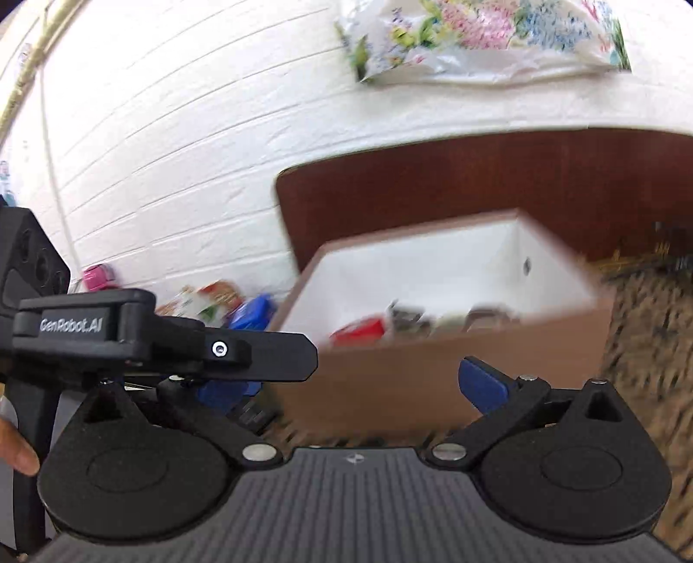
distance from camera to pixel x=308, y=134, in cm? Around 45.7 cm
distance from camera to pixel x=199, y=93, in cm? Around 44.3 cm
How far back from the lens is pixel x=363, y=141, in cm? Around 45.2 cm
From the camera, how far is pixel x=511, y=150, in cm? Around 40.0 cm
